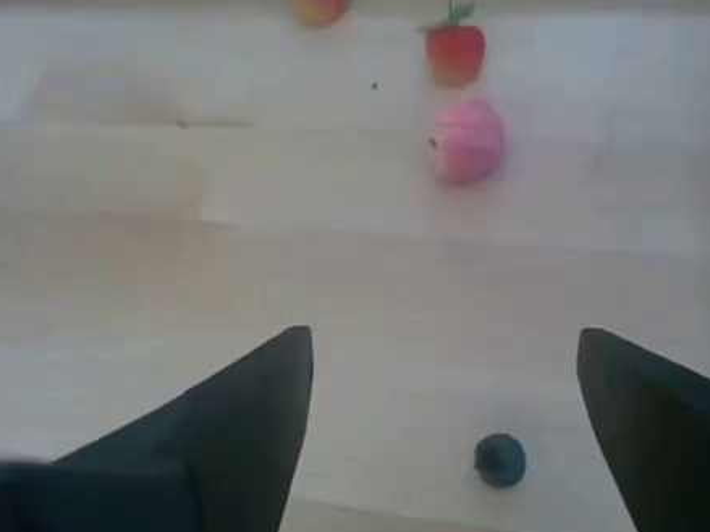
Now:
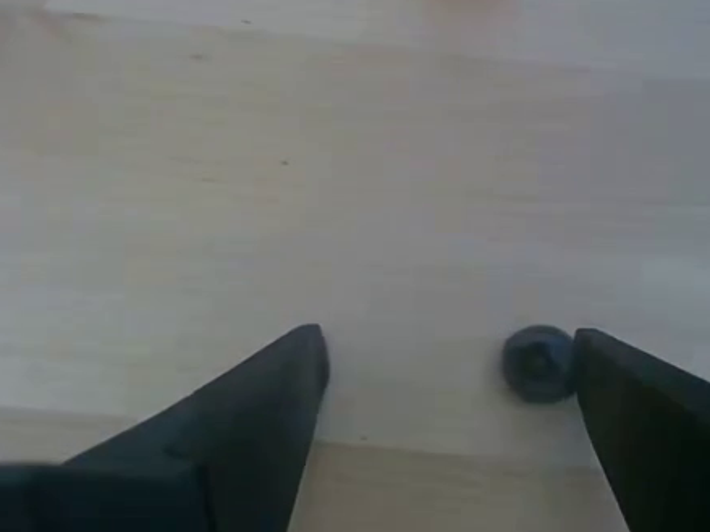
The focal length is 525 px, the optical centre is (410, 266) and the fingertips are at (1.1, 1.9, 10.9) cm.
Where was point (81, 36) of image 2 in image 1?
[223, 238]
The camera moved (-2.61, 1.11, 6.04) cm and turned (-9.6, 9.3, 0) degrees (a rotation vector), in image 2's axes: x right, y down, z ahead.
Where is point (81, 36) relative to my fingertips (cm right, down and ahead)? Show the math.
Same point in image 1: (223, 238)
Lens distortion: small
Corrected for the turn = (223, 238) rotated by (9.6, -9.3, 0) degrees = (114, 142)
Parallax in y = 142 - 36 = 106 px
Pixels from centre = 142 - 266 = -124 px
Depth = (focal length · move down - pixels from centre · move ahead) / parallax = (525 · 1.11 - (-124) · 6.04) / 106 = (582.75 - (-748.96)) / 106 = 1331.71 / 106 = 12.6 cm
Right of the camera = (x - centre x) · depth / focal length = (81 - 410) · 12.6 / 525 = -7.9 cm
Down from the camera = (y - centre y) · depth / focal length = (36 - 266) · 12.6 / 525 = -5.5 cm
From the fingertips = (right, down, depth) - fingertips = (-7.9, -5.5, 12.6) - (1.1, 1.9, 10.9) = (-9.0, -7.4, 1.7) cm
Between the fingers? no
